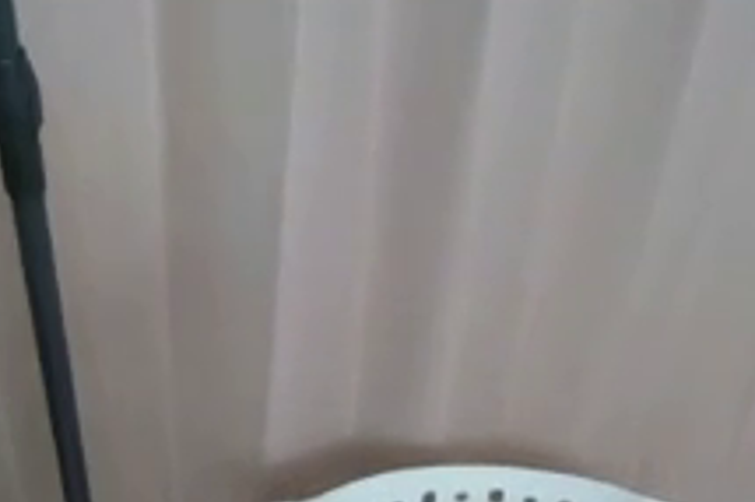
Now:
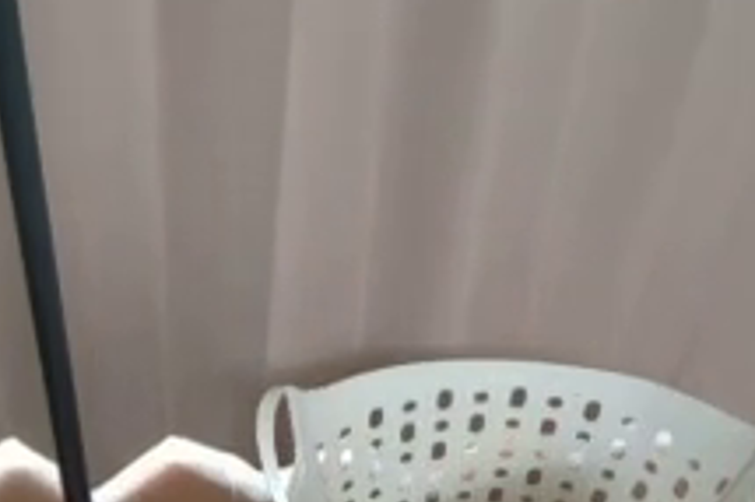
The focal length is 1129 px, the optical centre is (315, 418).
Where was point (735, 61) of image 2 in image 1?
[692, 192]
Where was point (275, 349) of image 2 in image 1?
[272, 440]
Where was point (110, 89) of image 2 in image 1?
[121, 220]
